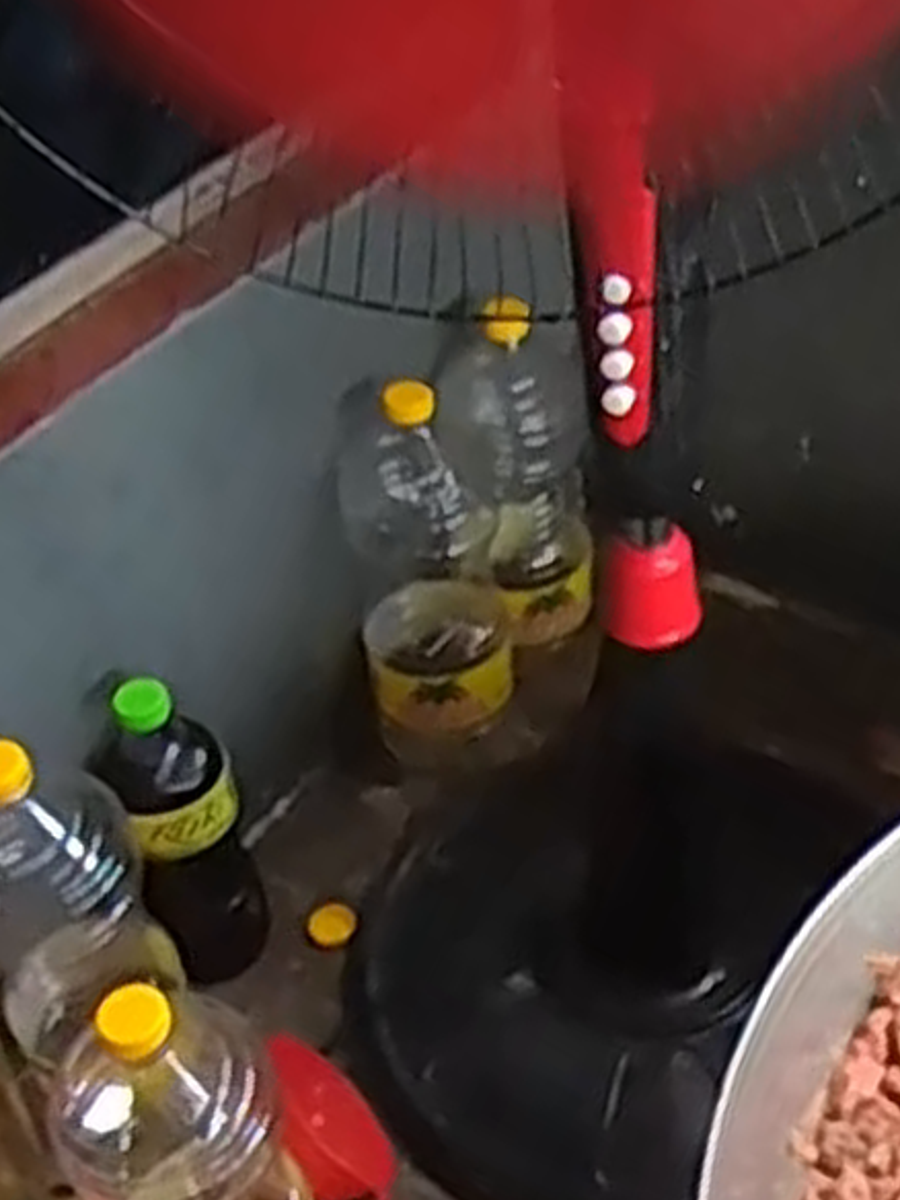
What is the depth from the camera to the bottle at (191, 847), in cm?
96.8
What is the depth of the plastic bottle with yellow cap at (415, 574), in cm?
108.9
